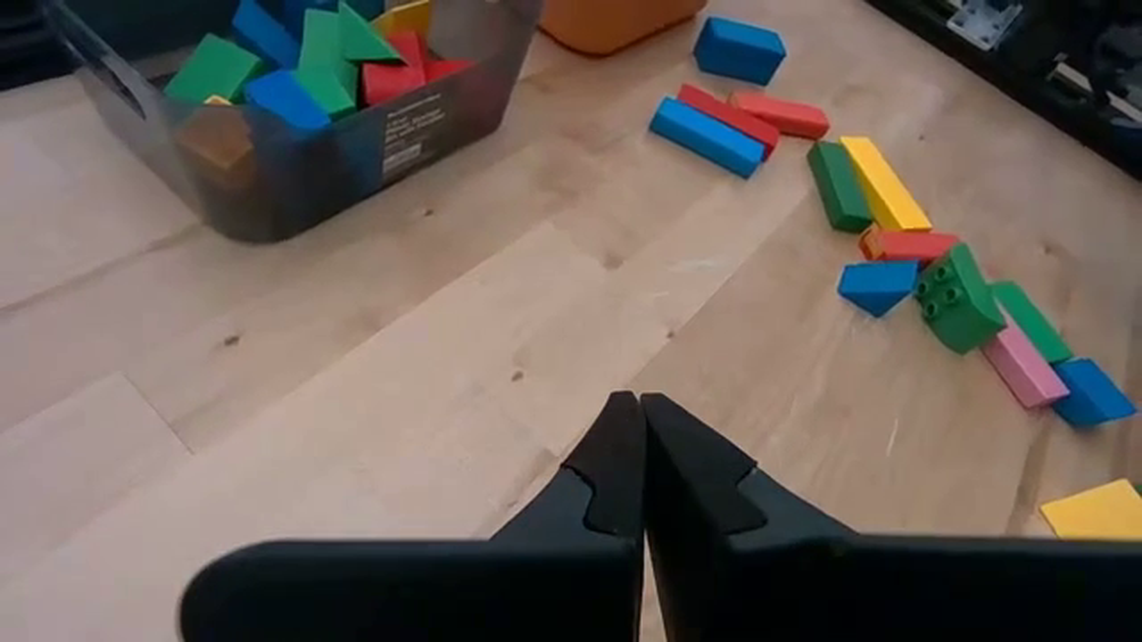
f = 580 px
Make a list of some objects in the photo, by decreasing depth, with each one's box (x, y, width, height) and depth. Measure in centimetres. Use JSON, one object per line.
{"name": "blue block", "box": [694, 16, 93, 70], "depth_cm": 43.7}
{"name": "red block", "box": [730, 91, 100, 48], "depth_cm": 42.1}
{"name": "red block", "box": [676, 84, 104, 75], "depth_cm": 40.5}
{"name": "yellow block", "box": [840, 137, 91, 95], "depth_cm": 38.6}
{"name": "blue block", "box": [650, 98, 115, 80], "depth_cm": 37.8}
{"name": "green block", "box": [808, 141, 65, 93], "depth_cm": 37.4}
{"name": "green block", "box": [990, 282, 84, 82], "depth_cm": 36.3}
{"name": "blue block", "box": [837, 260, 82, 57], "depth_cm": 33.9}
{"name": "pink block", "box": [981, 310, 88, 98], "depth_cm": 33.8}
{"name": "green block", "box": [915, 243, 91, 110], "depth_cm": 33.7}
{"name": "blue block", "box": [1053, 358, 84, 72], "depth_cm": 33.0}
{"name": "blue block", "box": [232, 0, 68, 70], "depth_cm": 30.6}
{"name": "green block", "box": [339, 2, 64, 60], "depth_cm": 30.5}
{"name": "yellow block", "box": [1040, 480, 102, 60], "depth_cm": 30.2}
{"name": "green block", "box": [293, 66, 64, 53], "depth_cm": 28.4}
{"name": "green block", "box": [164, 34, 100, 69], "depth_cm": 27.8}
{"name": "blue block", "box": [244, 70, 88, 60], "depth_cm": 23.7}

